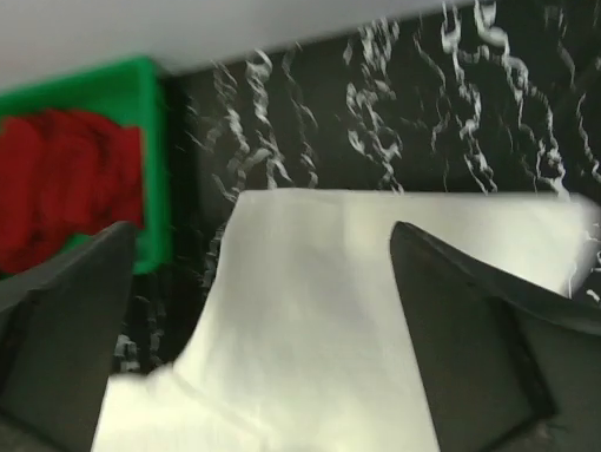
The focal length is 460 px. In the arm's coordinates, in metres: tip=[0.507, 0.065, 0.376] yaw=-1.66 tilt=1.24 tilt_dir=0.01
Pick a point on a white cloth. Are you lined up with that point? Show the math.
White cloth: pixel (298, 358)
Where the gripper would land if lowered straight down: (357, 306)
Error right in the image ≈ -0.060 m
Error up in the image ≈ -0.047 m
Image right, in the arm's axes = (cos(yaw), sin(yaw)) = (cos(-1.66), sin(-1.66)) = (-0.089, -0.996)
Image up, in the arm's axes = (-sin(yaw), cos(yaw)) = (0.996, -0.089)
Move = error right × image right + error up × image up = -0.060 × (-0.089, -0.996) + (-0.047) × (0.996, -0.089) = (-0.041, 0.064) m
New position = tip + move = (0.507, 0.065) + (-0.041, 0.064) = (0.466, 0.129) m
Distance to move = √((-0.041)² + 0.064²) = 0.076 m
Lined up (within 0.02 m)? 0.076 ≥ 0.02, so no
